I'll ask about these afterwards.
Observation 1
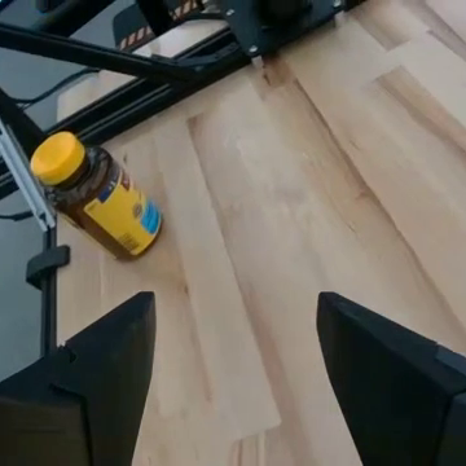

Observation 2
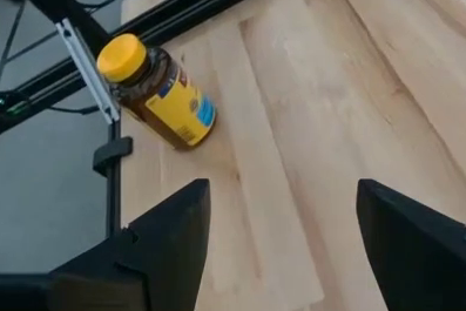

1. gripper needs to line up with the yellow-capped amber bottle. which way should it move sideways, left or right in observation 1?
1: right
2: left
2
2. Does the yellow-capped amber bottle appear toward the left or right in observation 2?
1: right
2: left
2
